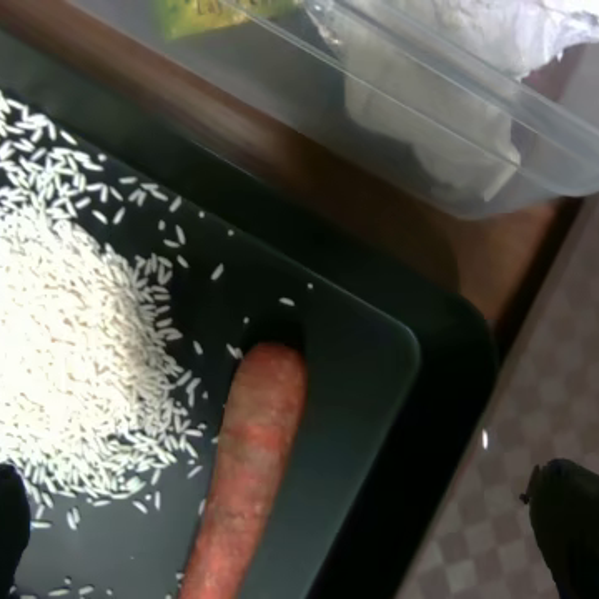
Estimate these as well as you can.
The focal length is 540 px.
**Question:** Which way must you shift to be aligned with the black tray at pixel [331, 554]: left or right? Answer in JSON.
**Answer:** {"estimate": "right"}

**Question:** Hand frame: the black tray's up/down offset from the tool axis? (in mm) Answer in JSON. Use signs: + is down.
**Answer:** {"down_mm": 111}

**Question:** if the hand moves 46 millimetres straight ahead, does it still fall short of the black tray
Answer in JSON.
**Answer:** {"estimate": true}

